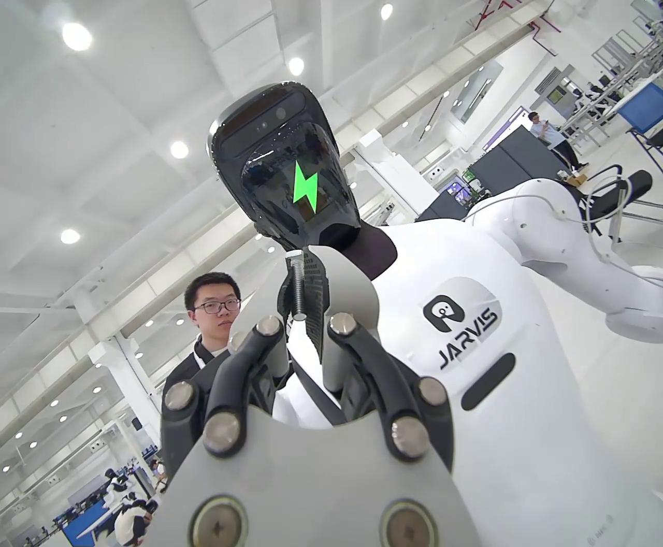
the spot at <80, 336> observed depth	488.9 cm
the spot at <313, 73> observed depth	383.0 cm
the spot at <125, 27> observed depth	221.5 cm
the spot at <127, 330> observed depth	509.2 cm
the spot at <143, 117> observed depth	301.3 cm
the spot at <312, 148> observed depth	29.3 cm
